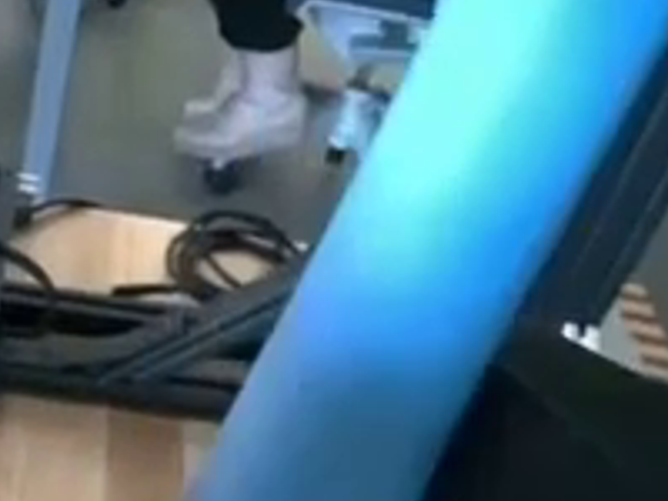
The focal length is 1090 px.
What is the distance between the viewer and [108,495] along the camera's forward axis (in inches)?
22.72

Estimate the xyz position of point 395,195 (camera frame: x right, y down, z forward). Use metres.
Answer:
(0.004, -0.004, 0.084)

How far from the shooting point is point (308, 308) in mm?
89

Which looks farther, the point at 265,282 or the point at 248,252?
the point at 248,252

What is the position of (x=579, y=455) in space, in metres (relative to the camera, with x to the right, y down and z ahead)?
(0.015, 0.013, 0.077)

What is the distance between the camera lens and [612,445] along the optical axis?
2.97 inches

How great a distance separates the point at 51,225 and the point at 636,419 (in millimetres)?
692

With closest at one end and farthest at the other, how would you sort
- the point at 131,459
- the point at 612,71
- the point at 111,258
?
the point at 612,71, the point at 131,459, the point at 111,258

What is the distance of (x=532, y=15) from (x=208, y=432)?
0.577m

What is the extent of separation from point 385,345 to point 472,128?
0.059ft

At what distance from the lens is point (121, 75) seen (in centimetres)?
266.0

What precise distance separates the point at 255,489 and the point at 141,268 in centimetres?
64.7

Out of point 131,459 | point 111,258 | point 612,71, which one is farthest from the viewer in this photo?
point 111,258

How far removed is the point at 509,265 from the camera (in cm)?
8.6

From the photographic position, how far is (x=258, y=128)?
8.293ft

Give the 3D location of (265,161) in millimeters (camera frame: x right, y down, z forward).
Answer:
(-165, -208, 2555)

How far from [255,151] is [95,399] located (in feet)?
6.409

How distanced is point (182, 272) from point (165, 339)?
0.117 metres

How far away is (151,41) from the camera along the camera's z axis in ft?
9.283

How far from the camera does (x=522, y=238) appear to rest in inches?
3.34

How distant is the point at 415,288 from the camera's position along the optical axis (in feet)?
0.278

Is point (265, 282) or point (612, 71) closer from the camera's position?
point (612, 71)
